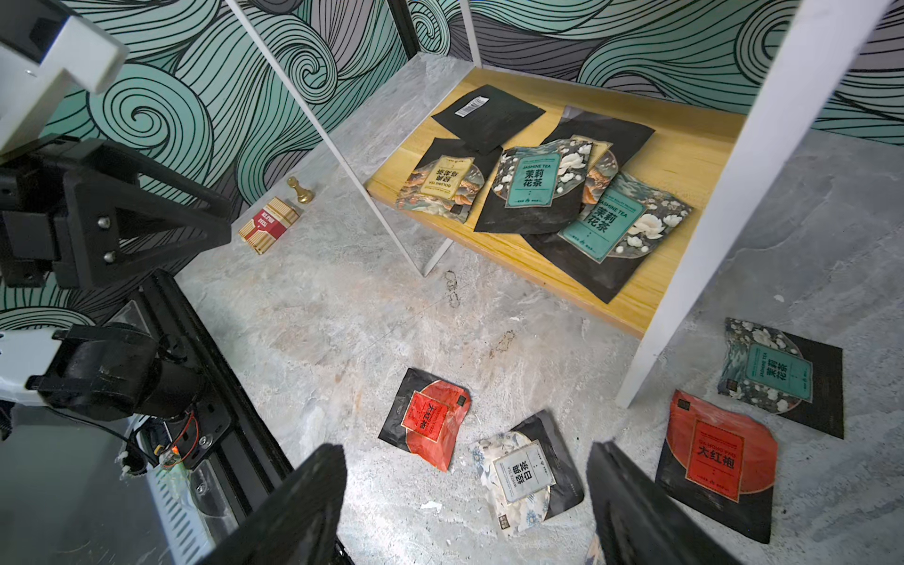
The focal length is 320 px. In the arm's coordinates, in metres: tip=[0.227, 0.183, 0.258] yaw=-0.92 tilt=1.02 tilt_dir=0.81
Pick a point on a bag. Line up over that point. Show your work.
Bag: pixel (431, 405)
Where the gripper would land: (524, 474)
Offset right in the image ≈ -0.097 m
Offset up in the image ≈ 0.063 m
Image right, in the arm's axes = (cos(yaw), sin(yaw)) = (cos(-0.92), sin(-0.92)) = (0.606, -0.796)
Image up, in the arm's axes = (-sin(yaw), cos(yaw)) = (0.796, 0.606)
Move = offset right * image right + offset up * image up = -0.097 * (0.606, -0.796) + 0.063 * (0.796, 0.606) = (-0.009, 0.115) m
Target = tip + move = (0.227, 0.183) + (-0.009, 0.115) = (0.218, 0.298) m
Length of the move = sqrt((-0.009)^2 + 0.115^2) = 0.115 m
Already lined up (within 0.02 m)? 0.115 >= 0.02, so no
